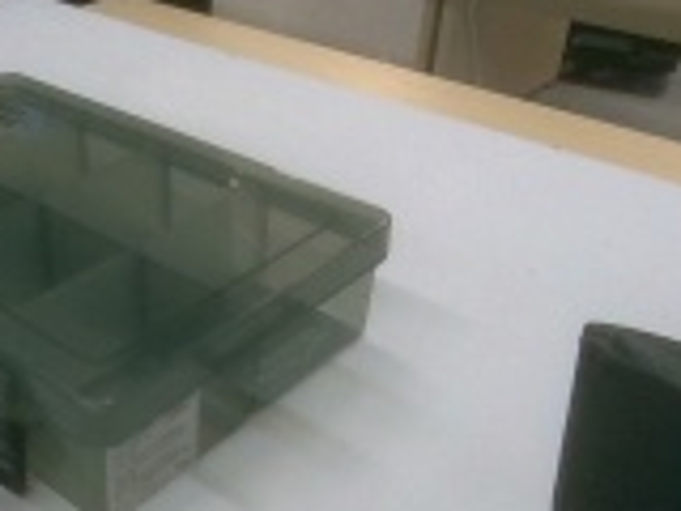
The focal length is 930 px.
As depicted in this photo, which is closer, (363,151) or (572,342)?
(572,342)

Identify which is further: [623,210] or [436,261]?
[623,210]

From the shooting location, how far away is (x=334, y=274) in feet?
0.943

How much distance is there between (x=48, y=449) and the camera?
238 millimetres

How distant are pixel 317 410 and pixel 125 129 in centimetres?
14.4

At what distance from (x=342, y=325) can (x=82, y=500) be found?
109 mm

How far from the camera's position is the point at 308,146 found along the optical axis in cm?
45.8

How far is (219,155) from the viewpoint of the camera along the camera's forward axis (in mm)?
345

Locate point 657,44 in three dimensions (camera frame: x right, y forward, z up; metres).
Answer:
(0.716, 2.424, 0.490)

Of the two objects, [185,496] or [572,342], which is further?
[572,342]

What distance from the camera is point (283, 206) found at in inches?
12.86

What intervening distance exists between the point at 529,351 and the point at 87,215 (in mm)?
161

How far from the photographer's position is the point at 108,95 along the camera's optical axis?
0.495 metres

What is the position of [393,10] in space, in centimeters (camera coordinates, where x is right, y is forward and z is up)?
(13.3, 274.5, 68.7)

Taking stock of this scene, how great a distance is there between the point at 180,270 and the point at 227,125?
8.31 inches

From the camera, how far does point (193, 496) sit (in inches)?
10.12

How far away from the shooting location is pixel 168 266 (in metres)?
0.278
